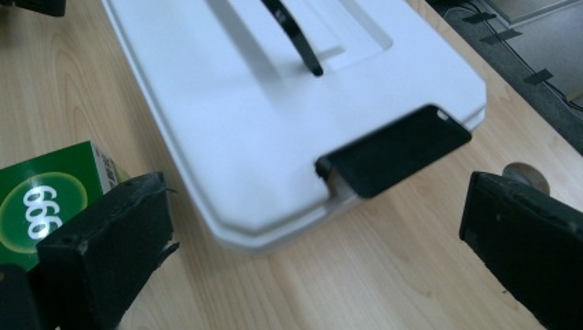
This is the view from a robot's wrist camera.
If you measured from the camera, how much farther would pixel (65, 102) be than pixel (341, 51)?
1: 13 cm
2: 29 cm
3: 6 cm
Answer: 1
what depth is pixel (110, 147) at
1: 44 cm
2: 30 cm
3: 65 cm
Answer: 2
how far behind pixel (157, 296), depth-wise, is pixel (539, 24)?
1: 65 cm
2: 111 cm
Answer: 2
Pixel (429, 52) and pixel (410, 238): which is further from the camera?
1: pixel (429, 52)
2: pixel (410, 238)
Answer: 2
